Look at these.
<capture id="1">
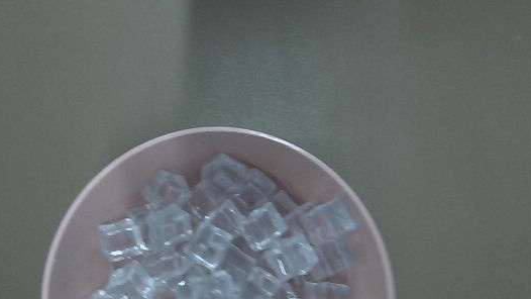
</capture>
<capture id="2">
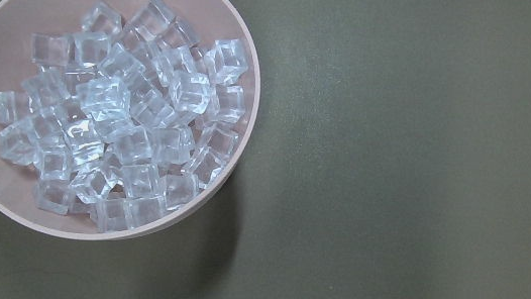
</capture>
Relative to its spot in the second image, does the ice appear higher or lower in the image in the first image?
lower
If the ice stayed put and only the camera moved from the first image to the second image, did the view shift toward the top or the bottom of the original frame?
the bottom
